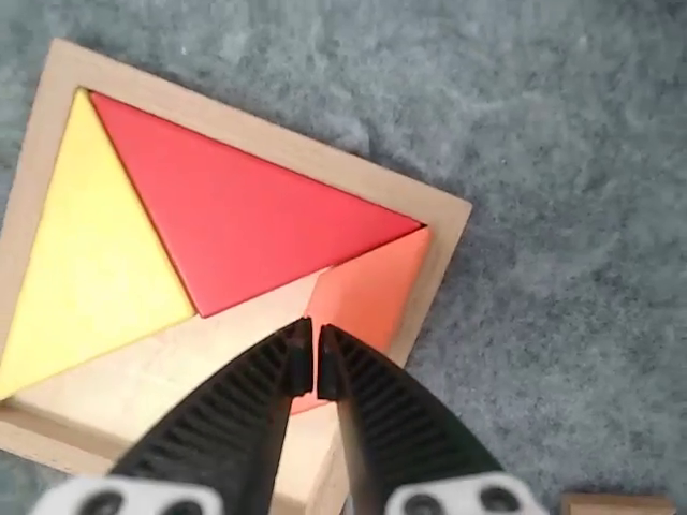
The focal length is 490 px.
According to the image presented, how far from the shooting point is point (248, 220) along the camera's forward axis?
5.44 inches

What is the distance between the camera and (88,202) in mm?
139

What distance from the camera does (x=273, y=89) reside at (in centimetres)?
14.2

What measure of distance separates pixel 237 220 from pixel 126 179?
0.108ft

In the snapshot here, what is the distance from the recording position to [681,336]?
15.0cm

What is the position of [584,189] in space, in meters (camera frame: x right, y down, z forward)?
(0.072, -0.018, 0.144)

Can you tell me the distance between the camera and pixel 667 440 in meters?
0.156

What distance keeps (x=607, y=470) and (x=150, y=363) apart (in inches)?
5.93

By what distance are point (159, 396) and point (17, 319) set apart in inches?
1.87

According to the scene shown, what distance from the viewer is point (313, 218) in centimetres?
13.8

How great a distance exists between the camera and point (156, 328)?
144mm

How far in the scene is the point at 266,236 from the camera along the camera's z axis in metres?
0.139

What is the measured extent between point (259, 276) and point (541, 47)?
103mm

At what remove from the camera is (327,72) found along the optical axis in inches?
5.53

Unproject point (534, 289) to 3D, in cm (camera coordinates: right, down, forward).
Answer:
(6.0, 1.1, 14.9)

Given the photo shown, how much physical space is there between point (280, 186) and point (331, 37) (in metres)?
0.045

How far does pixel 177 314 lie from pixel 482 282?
0.301 ft

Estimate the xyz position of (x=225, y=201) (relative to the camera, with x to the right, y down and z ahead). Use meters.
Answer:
(-0.032, -0.014, 0.138)
